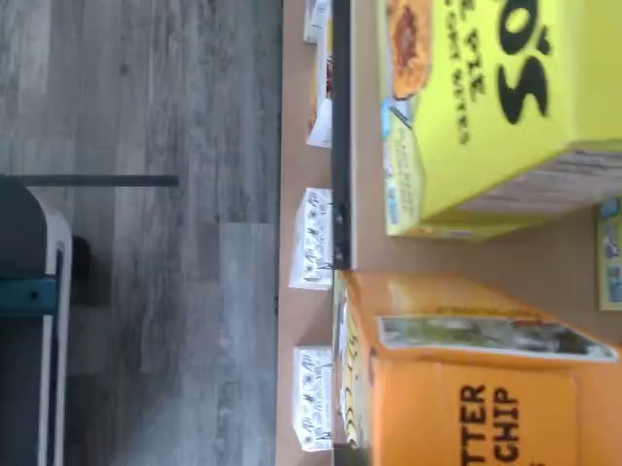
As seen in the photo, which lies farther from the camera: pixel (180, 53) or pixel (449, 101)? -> pixel (180, 53)
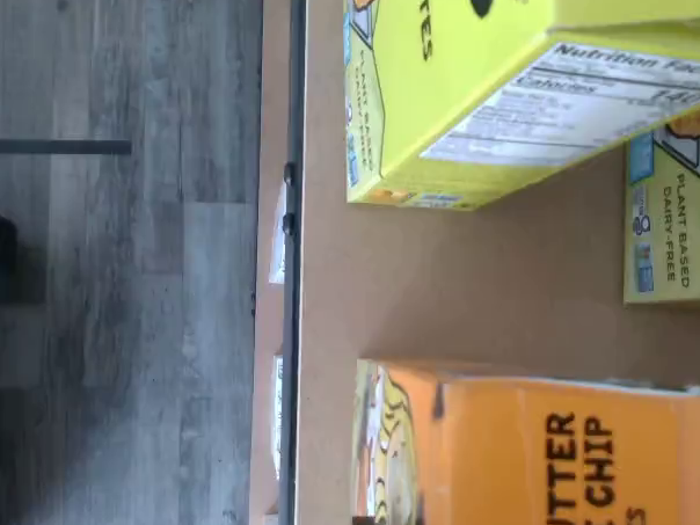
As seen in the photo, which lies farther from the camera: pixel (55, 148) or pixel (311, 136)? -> pixel (55, 148)
